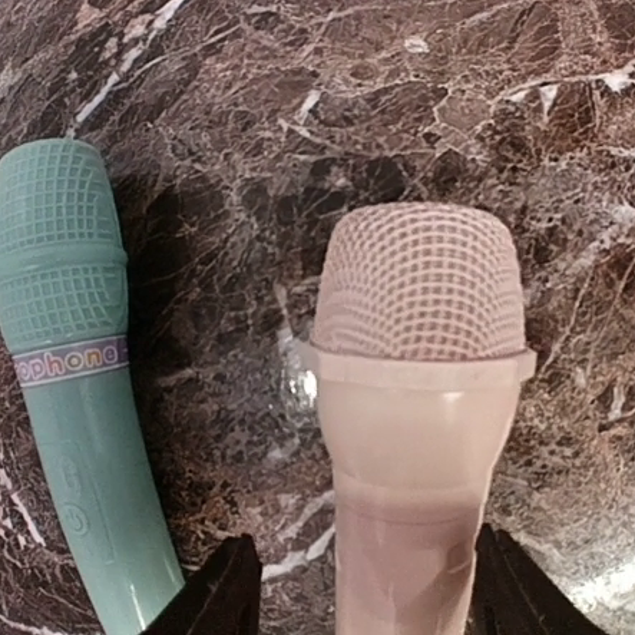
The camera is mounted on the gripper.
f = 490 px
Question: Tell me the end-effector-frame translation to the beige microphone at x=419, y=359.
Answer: 0.4 inches right, 1.6 inches up and 0.5 inches forward

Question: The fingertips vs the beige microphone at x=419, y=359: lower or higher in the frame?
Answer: lower

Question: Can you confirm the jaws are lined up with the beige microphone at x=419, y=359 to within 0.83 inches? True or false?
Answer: false

